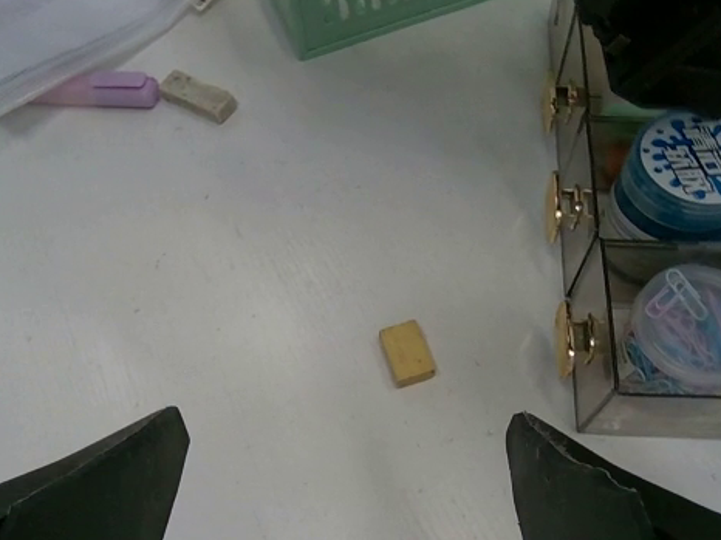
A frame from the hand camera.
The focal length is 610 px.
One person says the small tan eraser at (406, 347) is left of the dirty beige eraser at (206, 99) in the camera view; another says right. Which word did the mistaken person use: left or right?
left
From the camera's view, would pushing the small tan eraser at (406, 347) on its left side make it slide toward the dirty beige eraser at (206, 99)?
no
